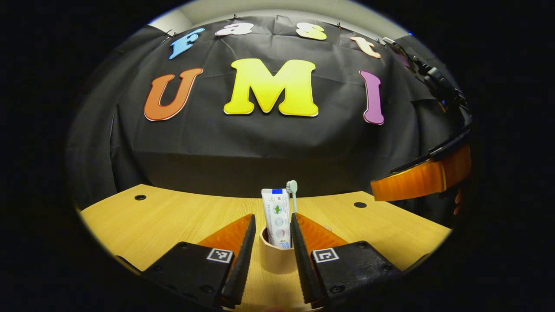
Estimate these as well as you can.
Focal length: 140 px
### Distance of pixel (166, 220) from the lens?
0.234m

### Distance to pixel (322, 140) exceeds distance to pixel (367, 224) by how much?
0.222m

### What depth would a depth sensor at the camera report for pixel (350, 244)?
0.067m

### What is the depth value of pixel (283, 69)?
0.445m

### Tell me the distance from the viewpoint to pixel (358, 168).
0.507m

